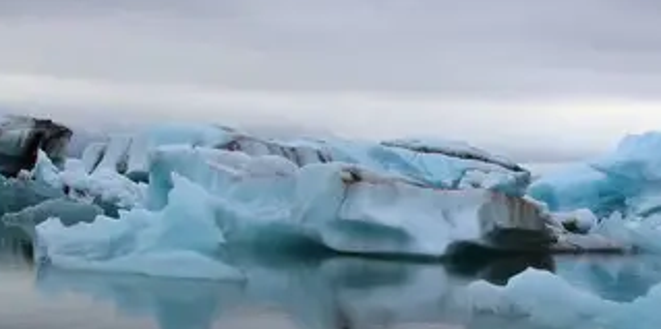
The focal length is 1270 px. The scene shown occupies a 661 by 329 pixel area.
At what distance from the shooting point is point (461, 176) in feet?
61.6

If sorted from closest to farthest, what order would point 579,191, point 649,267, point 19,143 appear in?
point 649,267, point 579,191, point 19,143

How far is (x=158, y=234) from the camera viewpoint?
33.8 ft

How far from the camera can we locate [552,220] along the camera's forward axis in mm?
13474

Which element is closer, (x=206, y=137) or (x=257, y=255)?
(x=257, y=255)

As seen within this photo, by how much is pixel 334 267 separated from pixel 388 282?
1315mm

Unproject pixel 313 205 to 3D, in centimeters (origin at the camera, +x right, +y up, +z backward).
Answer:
(-16, -40, -1220)

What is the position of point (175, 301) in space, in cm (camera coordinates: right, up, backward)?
(-101, -88, -821)

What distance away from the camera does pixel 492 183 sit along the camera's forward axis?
17636mm

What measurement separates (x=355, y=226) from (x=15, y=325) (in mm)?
5647

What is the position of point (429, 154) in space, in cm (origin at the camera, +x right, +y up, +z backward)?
(151, 16, -1930)

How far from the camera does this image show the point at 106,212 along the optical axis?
18.3m

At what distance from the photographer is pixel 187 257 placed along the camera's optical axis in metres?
9.60

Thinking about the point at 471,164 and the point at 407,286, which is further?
the point at 471,164

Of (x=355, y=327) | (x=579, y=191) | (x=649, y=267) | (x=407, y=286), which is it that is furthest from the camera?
(x=579, y=191)

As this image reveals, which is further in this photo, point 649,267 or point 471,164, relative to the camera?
point 471,164

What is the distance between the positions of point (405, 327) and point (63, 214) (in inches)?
417

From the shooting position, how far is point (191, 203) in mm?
10318

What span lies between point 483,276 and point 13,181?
1166cm

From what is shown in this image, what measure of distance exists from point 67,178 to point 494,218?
9170 mm

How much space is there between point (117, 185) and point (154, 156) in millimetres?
4544

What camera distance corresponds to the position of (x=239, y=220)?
495 inches

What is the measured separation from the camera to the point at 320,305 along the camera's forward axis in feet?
27.3
